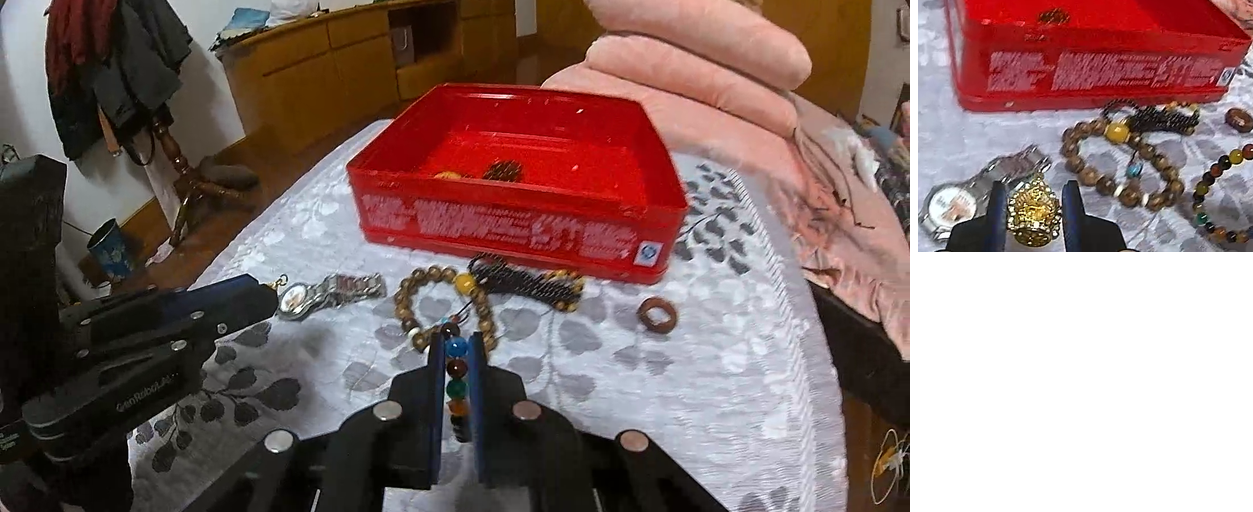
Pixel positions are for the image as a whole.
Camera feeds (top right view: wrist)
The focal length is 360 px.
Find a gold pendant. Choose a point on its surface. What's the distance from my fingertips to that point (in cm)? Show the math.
Where the fingertips would meet: pixel (1033, 192), depth ≈ 13.1 cm
Gold pendant: pixel (1032, 216), depth ≈ 12.5 cm
Ahead = object depth − fingertip depth = 12.5 − 13.1 = -0.6 cm
Right of the fingertips ≈ 0.0 cm
Down from the fingertips ≈ 0.7 cm
Straight-line distance = √(ahead² + right² + down²) = √((-0.6)² + 0.0² + 0.7²) = 0.9 cm
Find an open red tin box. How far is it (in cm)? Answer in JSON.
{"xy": [1092, 46], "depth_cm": 22.7}
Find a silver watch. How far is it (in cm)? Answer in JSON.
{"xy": [970, 192], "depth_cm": 17.9}
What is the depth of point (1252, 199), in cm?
22.0
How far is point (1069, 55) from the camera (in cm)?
22.7
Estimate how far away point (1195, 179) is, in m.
0.229
